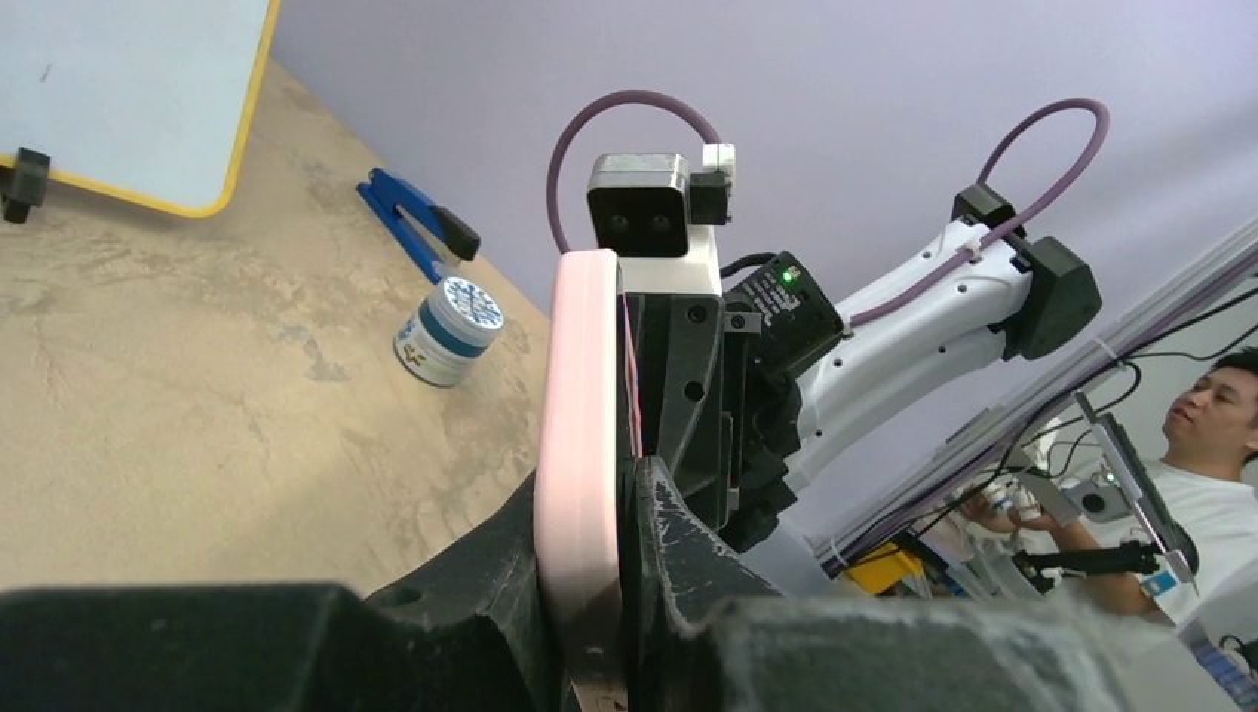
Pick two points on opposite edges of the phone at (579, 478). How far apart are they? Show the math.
True size ≈ 1.3 cm
Edges: (536, 476), (622, 481)
Apparent size = √((622 − 536)² + (481 − 476)²) = 86 px
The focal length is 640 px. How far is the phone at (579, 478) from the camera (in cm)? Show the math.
Depth = focal length × true size / apparent size = 640 × 1.3 / 86 = 9.7 cm
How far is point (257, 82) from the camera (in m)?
0.437
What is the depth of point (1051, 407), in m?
0.713
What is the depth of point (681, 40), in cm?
69.4
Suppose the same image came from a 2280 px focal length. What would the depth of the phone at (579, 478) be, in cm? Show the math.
Depth = focal length × true size / apparent size = 2280 × 1.3 / 86 = 34.5 cm
